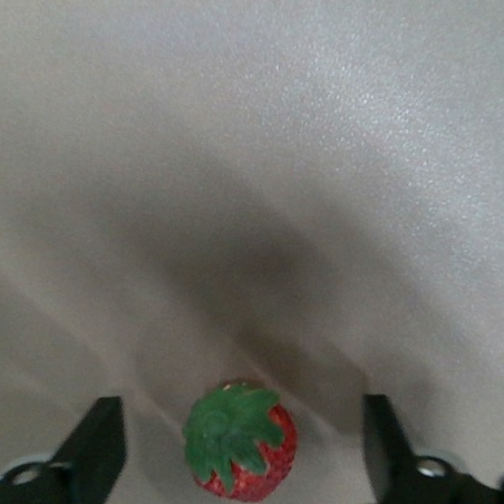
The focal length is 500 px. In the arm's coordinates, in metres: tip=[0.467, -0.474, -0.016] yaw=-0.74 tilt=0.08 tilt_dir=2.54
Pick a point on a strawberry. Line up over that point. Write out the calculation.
Strawberry: pixel (240, 433)
Going straight down, the gripper lands at: (243, 433)
Offset right in the picture ≈ 0.003 m
Offset up in the picture ≈ 0.013 m
Picture right, in the arm's axes = (cos(yaw), sin(yaw)) = (cos(-0.74), sin(-0.74)) = (0.738, -0.674)
Picture up, in the arm's axes = (-sin(yaw), cos(yaw)) = (0.674, 0.738)
Move = offset right × picture right + offset up × picture up = 0.003 × (0.738, -0.674) + 0.013 × (0.674, 0.738) = (0.011, 0.008) m
New position = tip + move = (0.467, -0.474) + (0.011, 0.008) = (0.478, -0.466) m
Length of the move = √(0.011² + 0.008²) = 0.014 m
Lined up already (within 0.02 m)? 0.014 < 0.02, so yes
